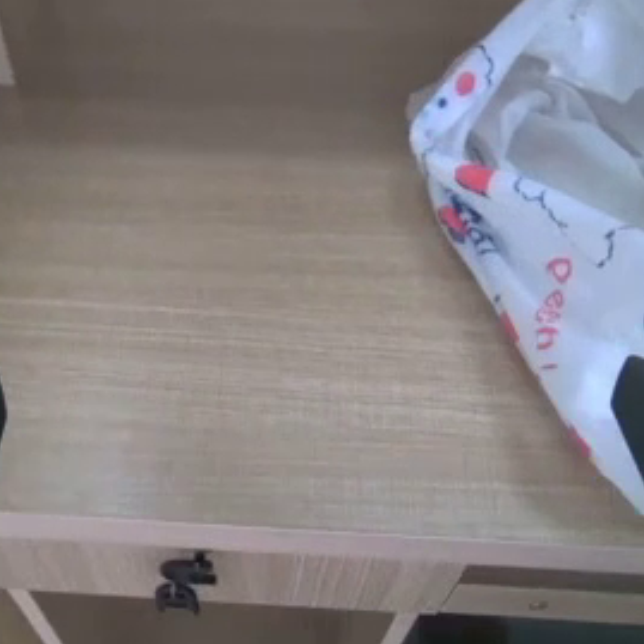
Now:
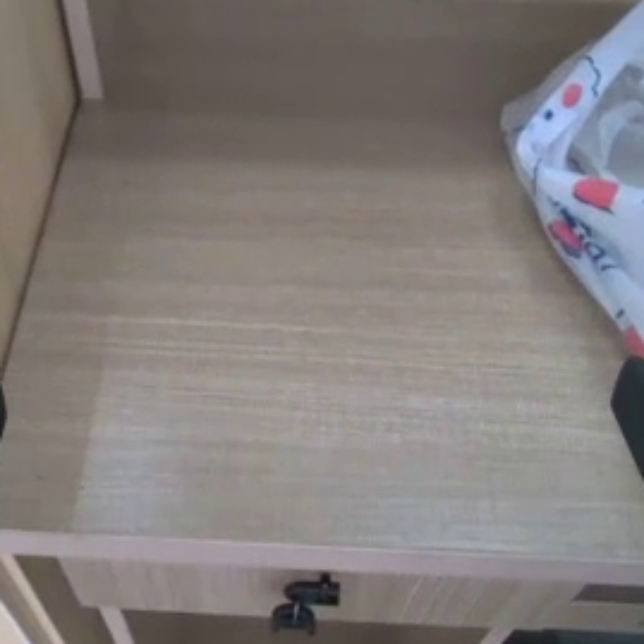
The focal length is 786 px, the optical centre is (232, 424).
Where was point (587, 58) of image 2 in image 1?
[481, 47]
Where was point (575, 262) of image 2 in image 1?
[460, 247]
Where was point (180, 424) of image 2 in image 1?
[58, 403]
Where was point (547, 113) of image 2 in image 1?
[440, 101]
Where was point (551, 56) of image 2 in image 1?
[466, 47]
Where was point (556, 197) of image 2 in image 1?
[445, 183]
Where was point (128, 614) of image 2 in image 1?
[35, 596]
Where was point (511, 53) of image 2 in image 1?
[426, 45]
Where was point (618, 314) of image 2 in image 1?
[496, 298]
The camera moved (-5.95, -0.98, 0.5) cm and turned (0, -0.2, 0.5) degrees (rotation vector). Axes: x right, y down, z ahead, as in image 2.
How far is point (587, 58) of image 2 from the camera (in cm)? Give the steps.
Match in image 1: (481, 47)
Lens distortion: small
Corrected for the turn = (481, 47) rotated by (0, 0.2, -0.5) degrees = (481, 44)
Disparity in x = 481 - 587 = -106 px
Pixels from centre = 481 - 232 = 249 px
Depth = (focal length × move right - pixels from centre × move ahead) / disparity = (786 × (-5.95) - 249 × 0.5) / (-106) = (-4676.7 - 124.5) / (-106) = -4801.2 / (-106) = 45.3 cm
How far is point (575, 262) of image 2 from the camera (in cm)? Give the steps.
Match in image 1: (460, 247)
Lens distortion: small
Corrected for the turn = (460, 247) rotated by (0, 0.2, -0.5) degrees = (461, 245)
Disparity in x = 461 - 575 = -114 px
Pixels from centre = 461 - 232 = 229 px
Depth = (focal length × move right - pixels from centre × move ahead) / disparity = (786 × (-5.95) - 229 × 0.5) / (-114) = (-4676.7 - 114.5) / (-114) = -4791.2 / (-114) = 42.0 cm
